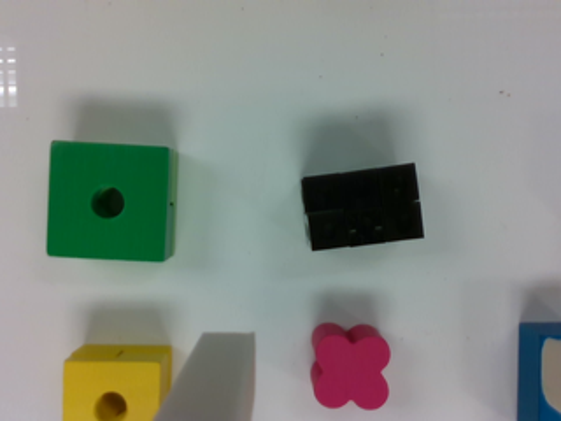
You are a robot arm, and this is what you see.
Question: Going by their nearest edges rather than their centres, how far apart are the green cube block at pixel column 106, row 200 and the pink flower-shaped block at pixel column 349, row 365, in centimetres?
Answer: 9.0

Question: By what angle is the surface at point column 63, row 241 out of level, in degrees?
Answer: 1

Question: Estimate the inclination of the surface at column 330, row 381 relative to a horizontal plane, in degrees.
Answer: 1

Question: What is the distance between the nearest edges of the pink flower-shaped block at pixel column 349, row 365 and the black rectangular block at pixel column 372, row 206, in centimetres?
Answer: 4.6

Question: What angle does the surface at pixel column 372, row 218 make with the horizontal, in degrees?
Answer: 5

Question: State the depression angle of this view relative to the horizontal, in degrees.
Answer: 88

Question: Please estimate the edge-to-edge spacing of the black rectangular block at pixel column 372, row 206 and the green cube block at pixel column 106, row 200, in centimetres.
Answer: 6.8

